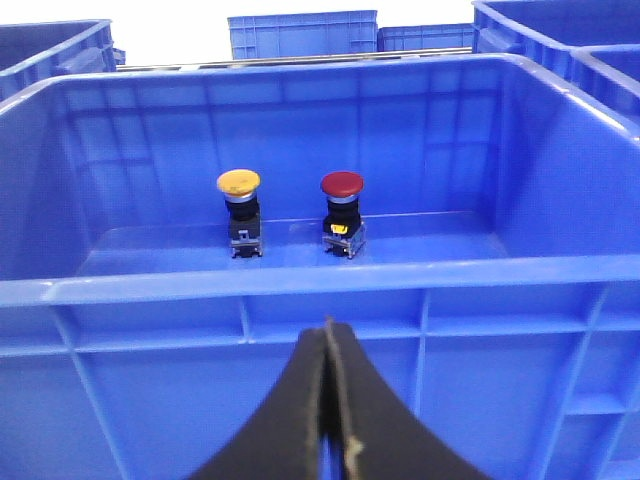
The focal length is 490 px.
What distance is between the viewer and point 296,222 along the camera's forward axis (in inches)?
20.50

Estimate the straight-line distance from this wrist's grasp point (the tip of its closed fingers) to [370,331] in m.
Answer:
0.08

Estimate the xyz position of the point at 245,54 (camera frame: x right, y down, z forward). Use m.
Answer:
(-0.214, -0.519, 1.473)

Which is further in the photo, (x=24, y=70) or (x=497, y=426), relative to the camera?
(x=24, y=70)

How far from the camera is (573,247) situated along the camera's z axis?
13.25 inches

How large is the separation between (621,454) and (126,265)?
0.41 metres

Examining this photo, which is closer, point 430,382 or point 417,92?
point 430,382

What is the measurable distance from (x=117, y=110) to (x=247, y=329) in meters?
0.34

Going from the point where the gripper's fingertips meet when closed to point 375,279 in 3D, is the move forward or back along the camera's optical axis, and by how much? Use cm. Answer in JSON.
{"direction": "forward", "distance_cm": 6.2}

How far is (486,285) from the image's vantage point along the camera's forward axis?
0.18 m

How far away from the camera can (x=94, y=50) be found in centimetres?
66.2

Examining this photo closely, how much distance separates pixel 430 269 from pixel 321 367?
0.322ft

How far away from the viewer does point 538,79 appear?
377 millimetres

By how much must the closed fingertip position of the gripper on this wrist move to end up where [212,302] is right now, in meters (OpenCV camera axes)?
(-0.042, -0.004, 0.067)

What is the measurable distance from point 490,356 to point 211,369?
116 mm

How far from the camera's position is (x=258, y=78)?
443mm

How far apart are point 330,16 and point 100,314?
140.4cm

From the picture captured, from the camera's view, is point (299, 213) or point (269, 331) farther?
point (299, 213)

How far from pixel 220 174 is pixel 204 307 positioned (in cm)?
32.3

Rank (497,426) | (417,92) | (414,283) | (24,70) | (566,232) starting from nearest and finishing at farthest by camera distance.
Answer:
(414,283) → (497,426) → (566,232) → (417,92) → (24,70)

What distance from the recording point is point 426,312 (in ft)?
0.61

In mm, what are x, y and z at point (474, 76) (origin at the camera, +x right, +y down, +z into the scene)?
(141, -136, 444)

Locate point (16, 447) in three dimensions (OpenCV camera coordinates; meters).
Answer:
(-0.140, 0.102, 0.230)

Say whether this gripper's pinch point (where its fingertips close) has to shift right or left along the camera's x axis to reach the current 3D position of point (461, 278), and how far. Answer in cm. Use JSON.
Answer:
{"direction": "right", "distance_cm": 4.9}

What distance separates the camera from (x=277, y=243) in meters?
0.49

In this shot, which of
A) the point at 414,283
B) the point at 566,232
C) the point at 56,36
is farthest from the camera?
the point at 56,36

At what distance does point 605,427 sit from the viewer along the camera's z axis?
227mm
